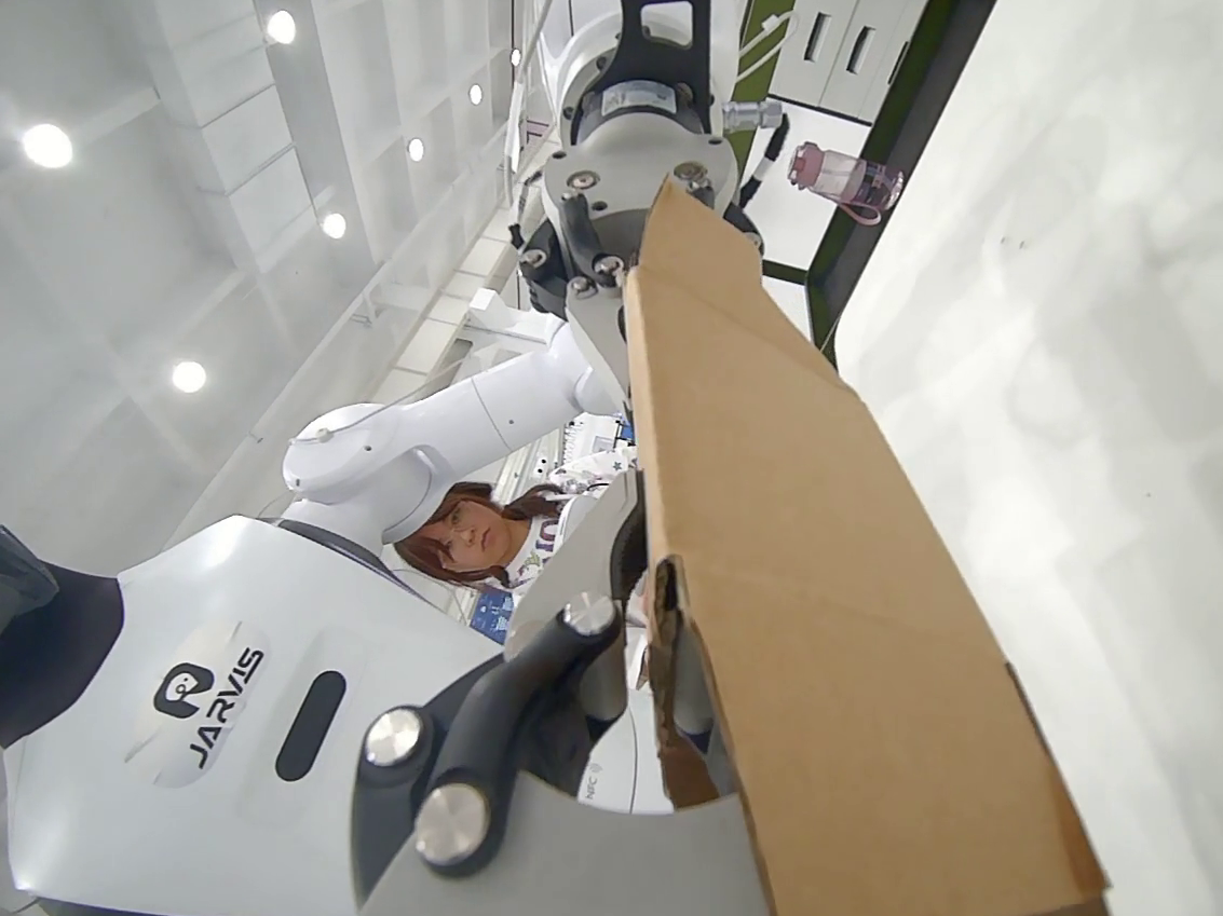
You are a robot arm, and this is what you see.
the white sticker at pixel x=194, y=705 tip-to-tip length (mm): 99
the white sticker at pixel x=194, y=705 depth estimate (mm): 296
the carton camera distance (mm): 62
